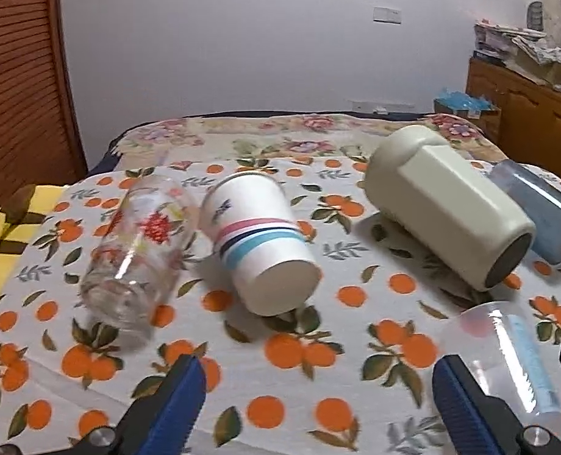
Need to know if the spot at pixel (287, 217) is further from the camera than the spot at pixel (116, 288).
Yes.
Where in the image can you see an orange-print tablecloth?
(264, 443)
Where in the image do you see the cream mug, and how far from the camera (in inches)?
(447, 214), 9.7 inches
From this vantage point, how far off is the spot at pixel (251, 105)? Reply in plain English.
Maybe 84.6 inches.
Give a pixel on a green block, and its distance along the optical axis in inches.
No green block in view, so I can't say.
